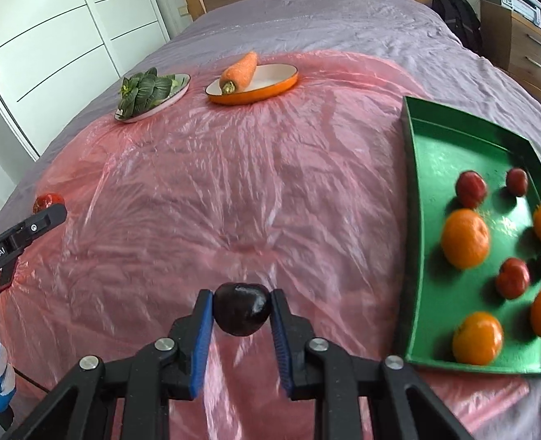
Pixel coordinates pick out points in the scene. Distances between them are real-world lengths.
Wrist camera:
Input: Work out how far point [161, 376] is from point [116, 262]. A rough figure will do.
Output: About 20 cm.
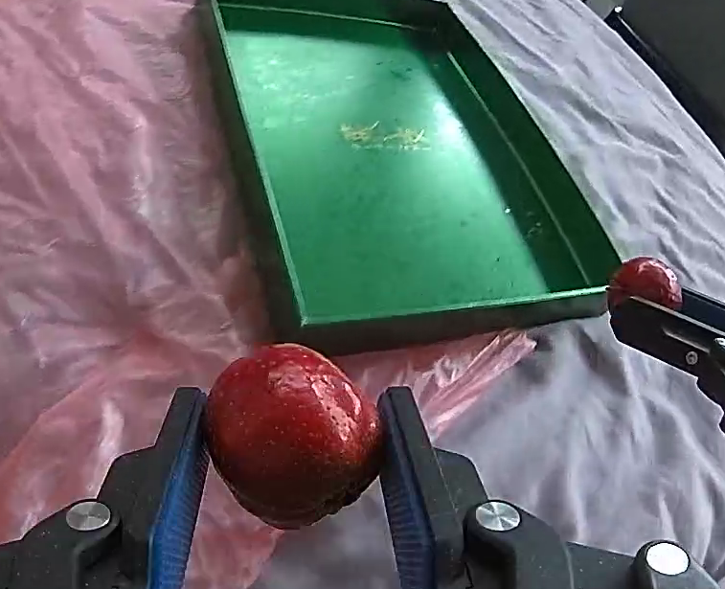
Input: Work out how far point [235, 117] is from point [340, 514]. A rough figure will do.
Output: About 21 cm.
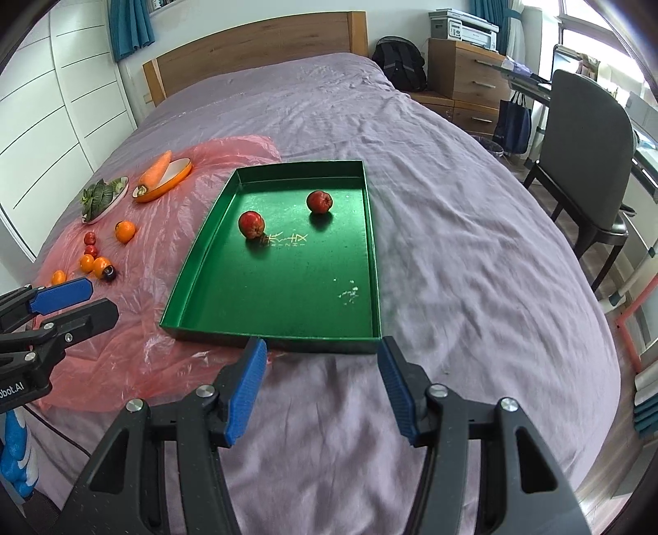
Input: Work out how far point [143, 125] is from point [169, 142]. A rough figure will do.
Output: About 74 cm.
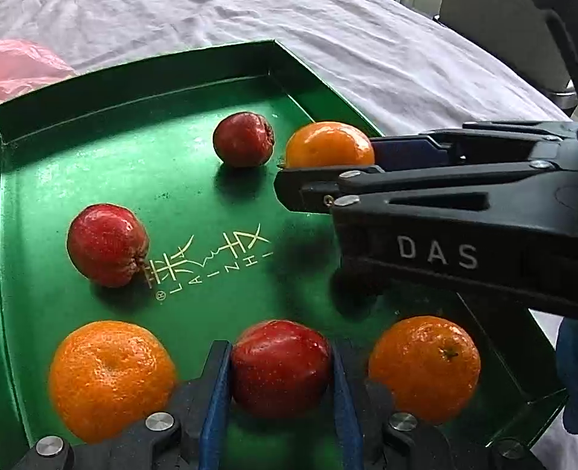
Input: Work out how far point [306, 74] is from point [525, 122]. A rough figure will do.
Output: About 15 cm.
